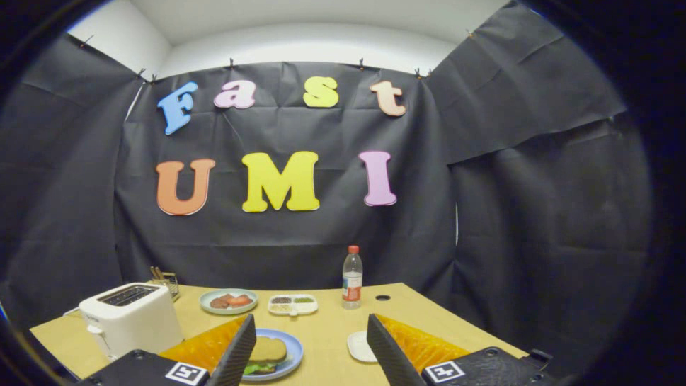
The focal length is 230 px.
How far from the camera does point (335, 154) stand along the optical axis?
1.093 metres

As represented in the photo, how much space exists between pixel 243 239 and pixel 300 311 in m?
0.502

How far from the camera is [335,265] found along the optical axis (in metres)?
0.989

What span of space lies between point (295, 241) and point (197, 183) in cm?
57.1

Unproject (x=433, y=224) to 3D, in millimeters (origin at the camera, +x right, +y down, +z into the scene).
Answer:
(466, 174, 1089)

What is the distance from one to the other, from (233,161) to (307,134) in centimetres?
38.4

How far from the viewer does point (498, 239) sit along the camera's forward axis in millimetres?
810

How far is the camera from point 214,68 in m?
1.028

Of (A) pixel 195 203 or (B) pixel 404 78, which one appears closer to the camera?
(A) pixel 195 203

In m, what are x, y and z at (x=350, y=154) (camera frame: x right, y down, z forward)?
(0.037, -0.220, 1.106)

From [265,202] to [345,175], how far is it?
39.8 centimetres

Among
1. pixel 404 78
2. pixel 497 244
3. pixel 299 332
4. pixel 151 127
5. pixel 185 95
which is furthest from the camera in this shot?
pixel 404 78

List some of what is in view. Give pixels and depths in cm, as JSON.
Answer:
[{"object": "plate", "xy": [290, 363], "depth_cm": 29.8}]

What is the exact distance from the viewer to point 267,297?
719 millimetres

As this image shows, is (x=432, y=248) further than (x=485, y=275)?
Yes

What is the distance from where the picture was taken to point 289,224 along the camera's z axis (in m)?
0.985

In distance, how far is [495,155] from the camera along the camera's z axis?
2.785ft

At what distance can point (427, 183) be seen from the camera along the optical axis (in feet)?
3.673
